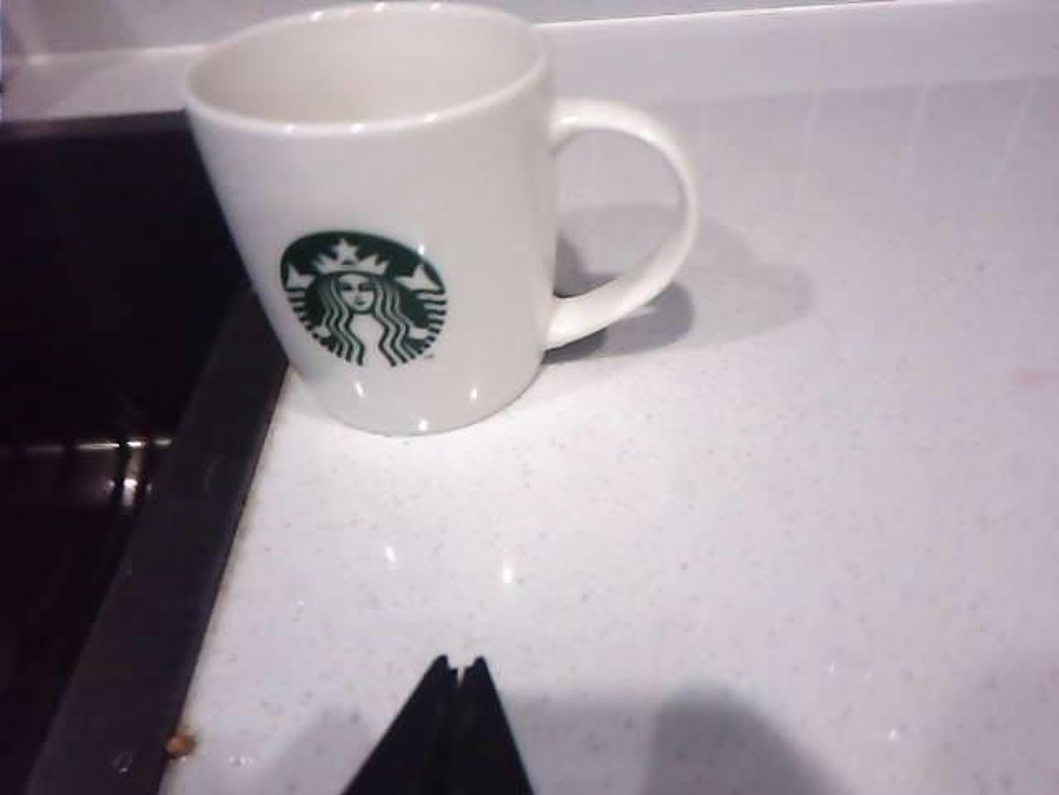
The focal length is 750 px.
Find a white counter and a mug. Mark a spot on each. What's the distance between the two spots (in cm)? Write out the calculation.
White counter: pixel (747, 549), depth ≈ 17.8 cm
Mug: pixel (391, 216), depth ≈ 16.1 cm
Offset in the image plane ≈ 11.0 cm
Depth offset = 17.8 − 16.1 = 1.7 cm
Distance = √(offset in the image plane² + depth offset²) = √(11.0² + 1.7²) = 11.1 cm
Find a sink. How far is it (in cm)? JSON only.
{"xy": [156, 549], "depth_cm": 17.8}
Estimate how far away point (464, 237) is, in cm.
17.1
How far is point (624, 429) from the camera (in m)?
0.21
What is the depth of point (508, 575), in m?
0.17
